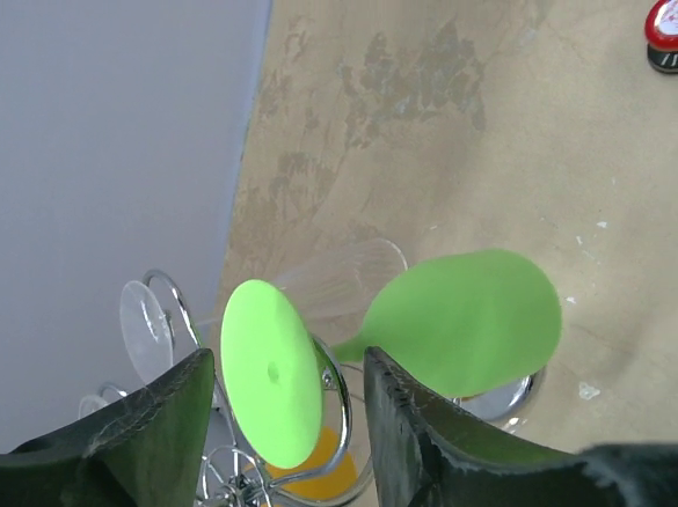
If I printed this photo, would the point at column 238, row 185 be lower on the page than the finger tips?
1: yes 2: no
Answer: 2
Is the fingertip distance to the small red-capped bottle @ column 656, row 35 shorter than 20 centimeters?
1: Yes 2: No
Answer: 2
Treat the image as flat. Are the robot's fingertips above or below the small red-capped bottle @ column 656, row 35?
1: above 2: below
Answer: 2
